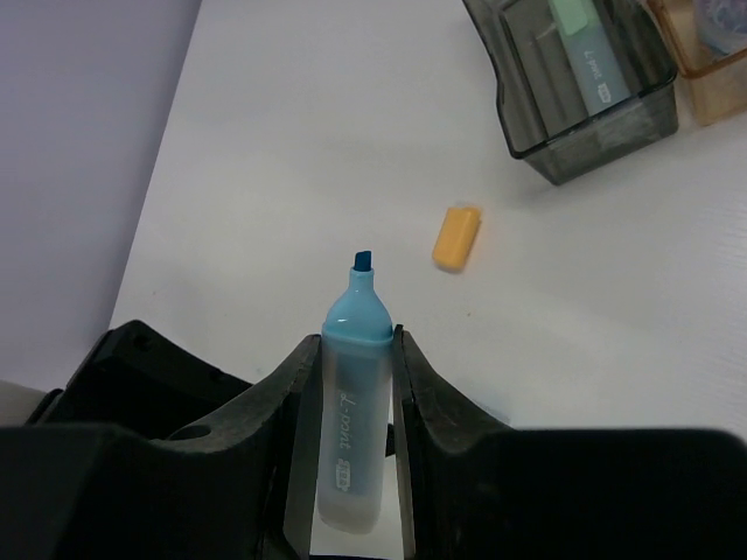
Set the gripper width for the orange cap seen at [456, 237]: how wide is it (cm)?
2.5 cm
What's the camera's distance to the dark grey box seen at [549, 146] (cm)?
23.5 cm
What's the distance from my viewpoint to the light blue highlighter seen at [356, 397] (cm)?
14.1 cm
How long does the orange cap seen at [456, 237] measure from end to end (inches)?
1.8 in
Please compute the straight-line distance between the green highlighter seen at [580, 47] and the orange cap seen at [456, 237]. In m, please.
0.137 m
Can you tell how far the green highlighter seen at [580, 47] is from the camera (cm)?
27.8 cm
